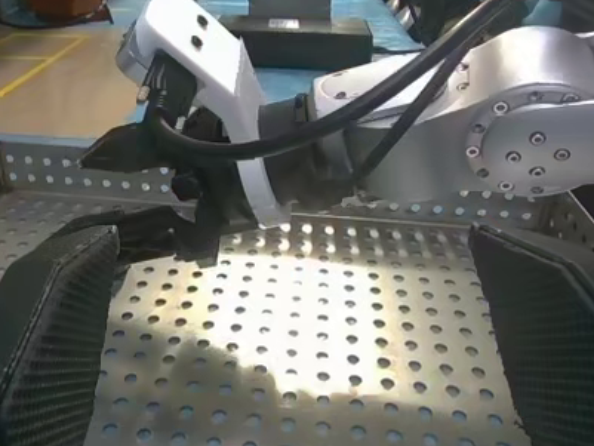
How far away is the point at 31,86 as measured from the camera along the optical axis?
62.2 centimetres

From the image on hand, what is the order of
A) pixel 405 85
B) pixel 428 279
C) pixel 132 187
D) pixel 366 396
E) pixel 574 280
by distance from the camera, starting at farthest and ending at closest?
pixel 132 187 → pixel 428 279 → pixel 366 396 → pixel 405 85 → pixel 574 280

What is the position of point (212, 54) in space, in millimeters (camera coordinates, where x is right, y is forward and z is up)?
(-34, 228, 68)

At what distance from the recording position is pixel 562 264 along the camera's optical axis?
0.083 meters

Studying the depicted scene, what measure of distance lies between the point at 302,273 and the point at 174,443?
13.8 cm

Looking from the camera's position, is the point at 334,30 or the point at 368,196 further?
the point at 334,30

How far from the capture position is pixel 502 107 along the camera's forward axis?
226 mm

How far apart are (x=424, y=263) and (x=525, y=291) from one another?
274 mm

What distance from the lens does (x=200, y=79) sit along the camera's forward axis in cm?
22.1

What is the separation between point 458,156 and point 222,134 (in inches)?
3.78

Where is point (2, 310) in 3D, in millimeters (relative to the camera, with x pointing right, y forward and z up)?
(-36, 68, -11)

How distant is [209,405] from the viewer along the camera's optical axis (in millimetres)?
250

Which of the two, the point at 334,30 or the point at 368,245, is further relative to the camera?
the point at 334,30

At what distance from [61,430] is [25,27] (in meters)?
0.951

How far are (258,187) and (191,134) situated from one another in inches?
1.43

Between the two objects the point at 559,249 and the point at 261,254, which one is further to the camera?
the point at 261,254

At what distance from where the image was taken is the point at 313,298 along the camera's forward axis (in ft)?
1.062

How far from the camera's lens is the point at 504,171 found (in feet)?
0.783

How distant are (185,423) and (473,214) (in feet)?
0.800

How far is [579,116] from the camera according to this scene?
0.727 feet

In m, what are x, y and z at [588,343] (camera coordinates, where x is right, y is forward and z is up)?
(0.035, 0.075, -0.014)

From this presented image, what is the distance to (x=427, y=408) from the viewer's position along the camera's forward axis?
0.262 metres

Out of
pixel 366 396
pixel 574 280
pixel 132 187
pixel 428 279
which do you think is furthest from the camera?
pixel 132 187
